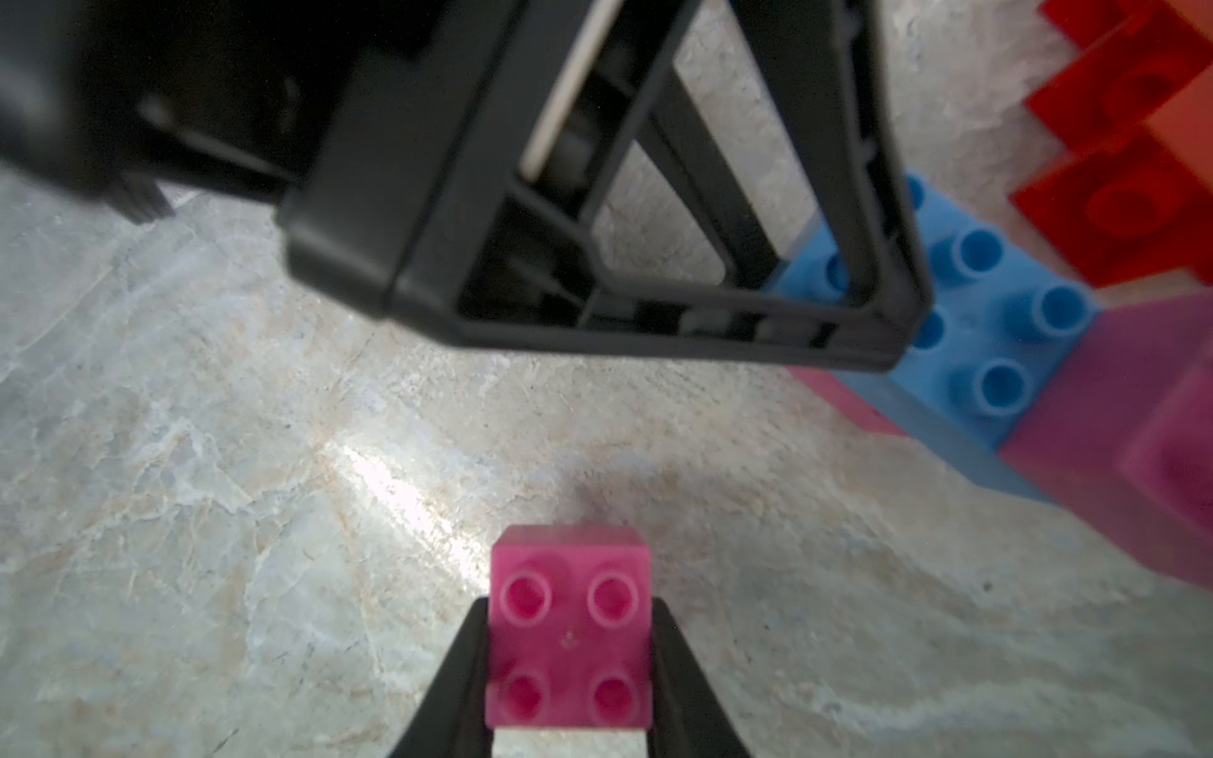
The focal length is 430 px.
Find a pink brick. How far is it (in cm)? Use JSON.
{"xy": [570, 585], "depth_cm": 8.5}
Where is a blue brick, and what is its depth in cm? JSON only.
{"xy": [1004, 327], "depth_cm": 7.7}
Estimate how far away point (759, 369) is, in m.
0.12
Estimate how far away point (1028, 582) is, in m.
0.11
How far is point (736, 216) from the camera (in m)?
0.10
